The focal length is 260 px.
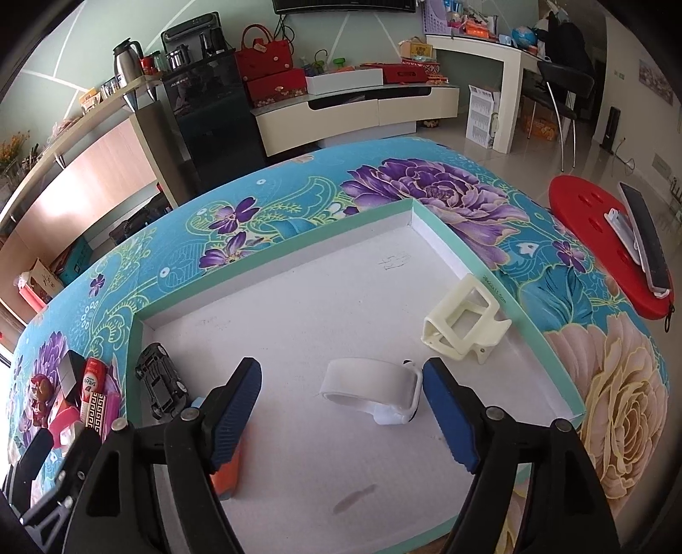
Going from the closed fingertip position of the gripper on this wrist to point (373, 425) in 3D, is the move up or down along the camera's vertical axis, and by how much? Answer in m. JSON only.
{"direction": "down", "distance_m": 0.045}

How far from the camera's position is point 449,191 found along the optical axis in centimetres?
27.2

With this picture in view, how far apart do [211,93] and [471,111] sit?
1.455m

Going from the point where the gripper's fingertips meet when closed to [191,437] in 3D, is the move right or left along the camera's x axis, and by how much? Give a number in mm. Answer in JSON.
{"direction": "left", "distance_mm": 45}

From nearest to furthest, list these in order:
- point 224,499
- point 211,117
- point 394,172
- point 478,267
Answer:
point 224,499 → point 478,267 → point 394,172 → point 211,117

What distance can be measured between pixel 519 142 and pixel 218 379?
222.0cm

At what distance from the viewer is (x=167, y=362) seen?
164 mm

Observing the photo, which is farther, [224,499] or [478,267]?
[478,267]

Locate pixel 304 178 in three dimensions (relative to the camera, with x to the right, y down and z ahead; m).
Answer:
(-0.046, -0.150, 0.316)

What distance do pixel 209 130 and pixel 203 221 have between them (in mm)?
935

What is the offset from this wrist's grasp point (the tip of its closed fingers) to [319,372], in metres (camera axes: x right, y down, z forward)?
(-0.015, 0.017, 0.043)

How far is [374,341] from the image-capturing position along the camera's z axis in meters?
0.180

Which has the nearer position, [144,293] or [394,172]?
[144,293]

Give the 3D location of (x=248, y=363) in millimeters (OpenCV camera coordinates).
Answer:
(-38, 30, 103)

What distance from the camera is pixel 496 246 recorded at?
21.4cm

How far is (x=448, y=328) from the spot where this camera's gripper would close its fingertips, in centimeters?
6.9

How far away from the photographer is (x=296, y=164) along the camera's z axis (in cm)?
34.1

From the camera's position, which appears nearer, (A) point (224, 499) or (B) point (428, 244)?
(A) point (224, 499)

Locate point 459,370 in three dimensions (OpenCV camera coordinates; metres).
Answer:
(0.080, 0.052, 0.158)

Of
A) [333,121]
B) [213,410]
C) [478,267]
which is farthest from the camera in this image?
[333,121]

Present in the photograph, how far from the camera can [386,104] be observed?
3.741 ft

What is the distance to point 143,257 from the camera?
0.906ft

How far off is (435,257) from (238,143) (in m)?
1.148

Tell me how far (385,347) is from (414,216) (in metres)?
0.131

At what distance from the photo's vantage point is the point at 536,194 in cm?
98.9

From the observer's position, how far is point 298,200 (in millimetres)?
291

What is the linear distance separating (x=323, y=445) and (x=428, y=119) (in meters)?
1.887
